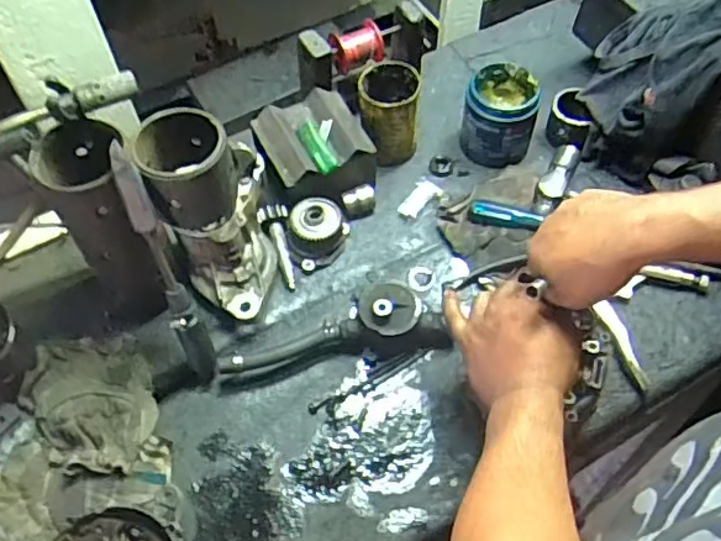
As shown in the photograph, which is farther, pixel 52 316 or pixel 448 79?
pixel 448 79

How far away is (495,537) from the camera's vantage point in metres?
0.43

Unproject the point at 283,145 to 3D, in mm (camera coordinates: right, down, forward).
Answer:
(-94, -153, 842)

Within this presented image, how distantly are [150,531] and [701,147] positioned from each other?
72.2 centimetres

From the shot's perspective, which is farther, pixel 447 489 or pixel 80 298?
pixel 80 298

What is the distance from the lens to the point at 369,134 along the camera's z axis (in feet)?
2.89

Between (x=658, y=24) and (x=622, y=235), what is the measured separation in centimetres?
39.9

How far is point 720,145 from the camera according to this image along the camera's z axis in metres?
0.79

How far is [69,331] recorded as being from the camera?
81.9 cm

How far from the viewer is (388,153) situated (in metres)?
0.90

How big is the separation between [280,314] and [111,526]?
302mm

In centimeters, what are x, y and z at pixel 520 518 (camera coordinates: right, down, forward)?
(10.5, 16.3, 45.4)

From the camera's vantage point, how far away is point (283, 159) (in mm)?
833

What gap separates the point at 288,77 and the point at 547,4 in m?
0.46

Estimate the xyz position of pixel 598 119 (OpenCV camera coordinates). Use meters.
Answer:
(0.299, -0.190, 0.867)

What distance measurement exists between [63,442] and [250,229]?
0.30m

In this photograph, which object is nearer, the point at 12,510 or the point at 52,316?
the point at 12,510

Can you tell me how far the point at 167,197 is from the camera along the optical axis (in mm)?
646

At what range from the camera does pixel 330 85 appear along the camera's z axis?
901 mm

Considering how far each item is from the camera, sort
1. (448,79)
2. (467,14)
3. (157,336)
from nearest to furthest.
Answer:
(157,336) < (448,79) < (467,14)

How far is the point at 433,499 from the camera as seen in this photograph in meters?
0.70

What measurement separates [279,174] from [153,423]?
32.2 cm

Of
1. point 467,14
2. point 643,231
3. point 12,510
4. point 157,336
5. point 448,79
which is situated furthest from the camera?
point 467,14
